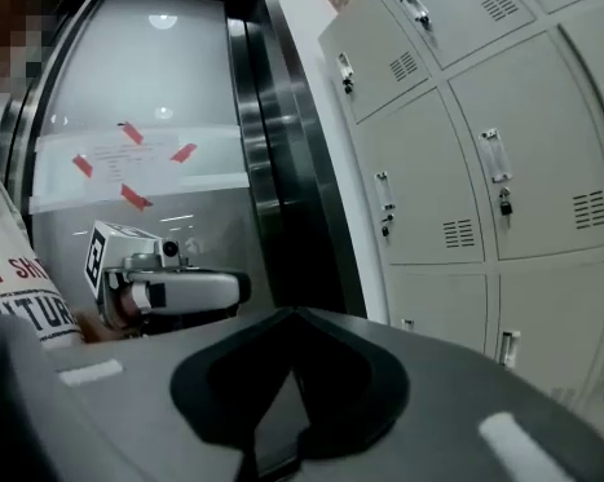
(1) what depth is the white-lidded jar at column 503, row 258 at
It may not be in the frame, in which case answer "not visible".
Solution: not visible
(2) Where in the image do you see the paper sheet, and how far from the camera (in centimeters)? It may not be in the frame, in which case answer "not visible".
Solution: column 127, row 164, 42.8 cm
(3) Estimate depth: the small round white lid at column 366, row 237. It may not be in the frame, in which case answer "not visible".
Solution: not visible
